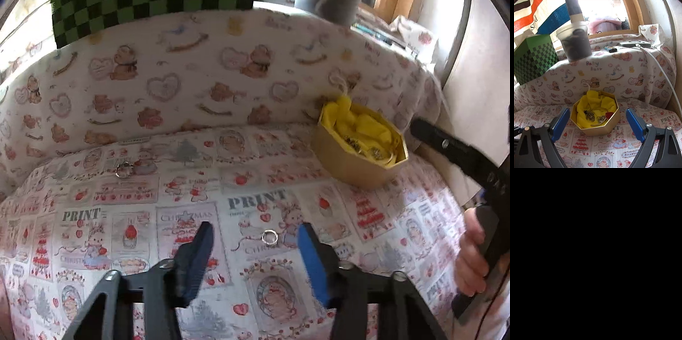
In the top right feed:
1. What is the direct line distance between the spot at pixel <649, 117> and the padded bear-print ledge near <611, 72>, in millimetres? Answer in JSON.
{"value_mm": 158}
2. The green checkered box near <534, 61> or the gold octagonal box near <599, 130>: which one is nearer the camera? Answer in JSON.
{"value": "gold octagonal box"}
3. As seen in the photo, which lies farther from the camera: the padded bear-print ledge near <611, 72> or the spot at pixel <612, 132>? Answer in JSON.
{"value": "padded bear-print ledge near <611, 72>"}
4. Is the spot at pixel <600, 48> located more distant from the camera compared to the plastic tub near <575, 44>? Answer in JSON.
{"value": true}
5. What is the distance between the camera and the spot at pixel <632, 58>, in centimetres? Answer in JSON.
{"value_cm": 17.1}
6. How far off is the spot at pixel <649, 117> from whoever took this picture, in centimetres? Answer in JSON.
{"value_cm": 16.8}
